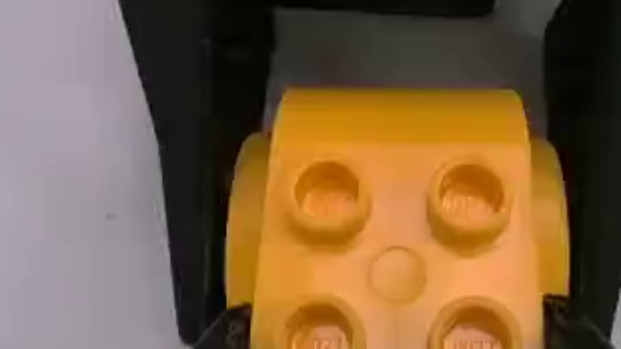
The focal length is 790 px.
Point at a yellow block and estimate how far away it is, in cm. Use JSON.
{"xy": [399, 253], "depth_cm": 9.0}
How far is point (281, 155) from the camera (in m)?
0.097
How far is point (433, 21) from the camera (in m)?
0.192
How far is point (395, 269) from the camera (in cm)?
8.9
